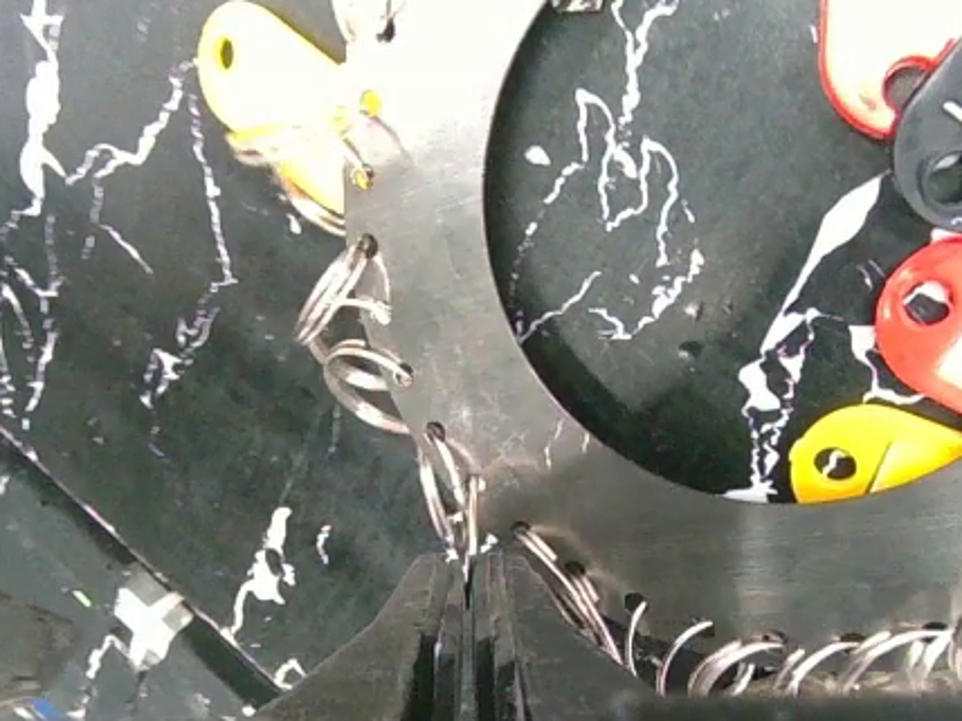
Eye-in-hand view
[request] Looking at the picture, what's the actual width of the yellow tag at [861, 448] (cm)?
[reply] 1.2 cm
